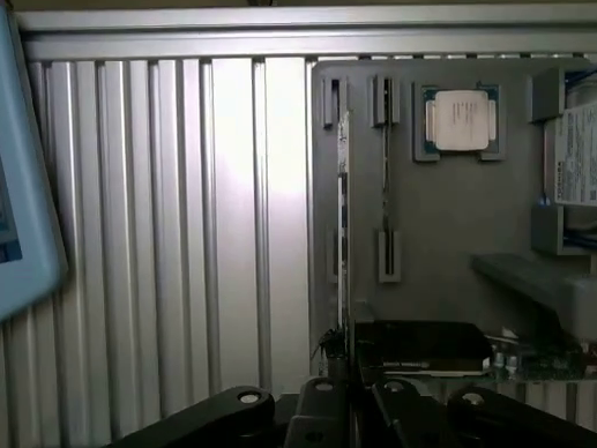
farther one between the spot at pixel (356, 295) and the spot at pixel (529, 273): The spot at pixel (356, 295).
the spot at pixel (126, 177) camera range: 34.4 centimetres.
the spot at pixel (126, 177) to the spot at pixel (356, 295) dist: 19.3 centimetres.
